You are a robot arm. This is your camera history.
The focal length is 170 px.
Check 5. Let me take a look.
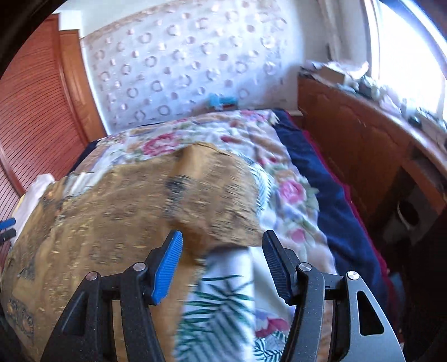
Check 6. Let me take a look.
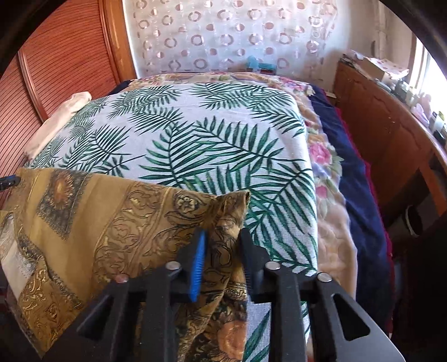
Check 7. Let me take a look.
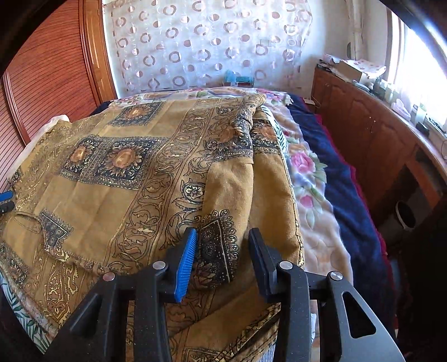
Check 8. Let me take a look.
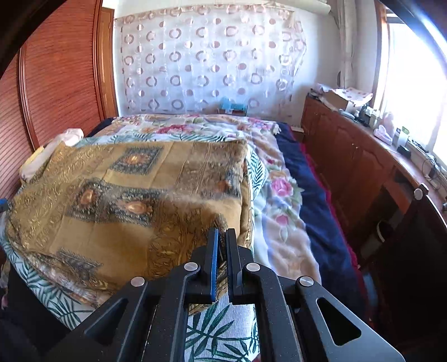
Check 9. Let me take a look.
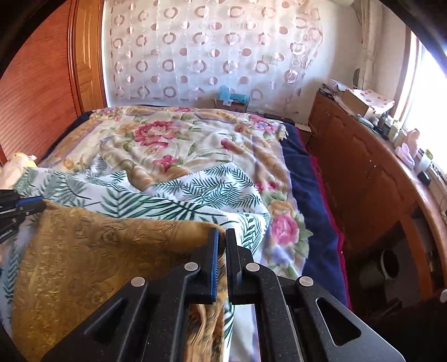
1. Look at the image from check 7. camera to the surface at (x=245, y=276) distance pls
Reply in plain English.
It's about 103 mm away.
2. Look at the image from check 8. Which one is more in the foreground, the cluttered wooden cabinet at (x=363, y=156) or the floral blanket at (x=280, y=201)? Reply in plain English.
The floral blanket is nearer.
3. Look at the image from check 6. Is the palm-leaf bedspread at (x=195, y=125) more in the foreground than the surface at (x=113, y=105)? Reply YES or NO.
YES
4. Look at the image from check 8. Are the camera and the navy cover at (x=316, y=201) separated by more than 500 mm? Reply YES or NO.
YES
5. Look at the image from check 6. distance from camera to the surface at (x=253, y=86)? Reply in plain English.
Roughly 284 mm from the viewpoint.
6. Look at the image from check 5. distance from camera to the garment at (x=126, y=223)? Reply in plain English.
That's 183 mm.
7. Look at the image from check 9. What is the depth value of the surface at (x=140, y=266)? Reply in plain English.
Its depth is about 135 mm.
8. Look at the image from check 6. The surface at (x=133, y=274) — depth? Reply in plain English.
Roughly 107 mm from the viewpoint.
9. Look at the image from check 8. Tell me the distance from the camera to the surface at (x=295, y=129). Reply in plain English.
The depth is 1918 mm.
